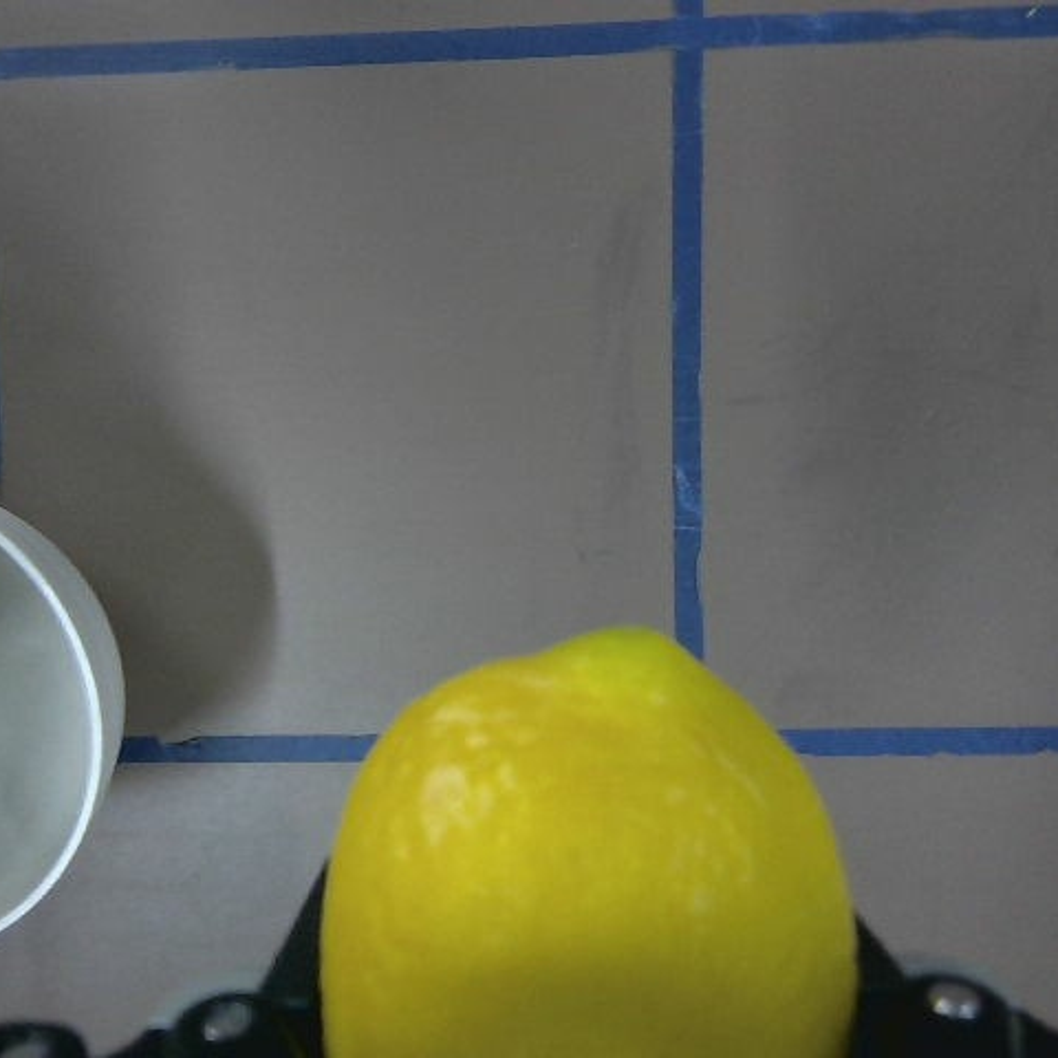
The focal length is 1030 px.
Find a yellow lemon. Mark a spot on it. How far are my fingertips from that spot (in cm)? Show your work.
Where the fingertips would meet: pixel (562, 898), depth: about 16.0 cm
Yellow lemon: pixel (587, 858), depth: about 12.0 cm
Forward = object depth - fingertip depth = 12.0 - 16.0 = -4.0 cm
Right of the fingertips: about 0.0 cm
Down from the fingertips: about -1.9 cm
Total distance = sqrt(forward^2 + right^2 + down^2) = sqrt((-4.0)^2 + 0.0^2 + (-1.9)^2) = 4.4 cm
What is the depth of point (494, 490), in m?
0.35
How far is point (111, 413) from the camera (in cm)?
35.6
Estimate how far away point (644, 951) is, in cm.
11.8
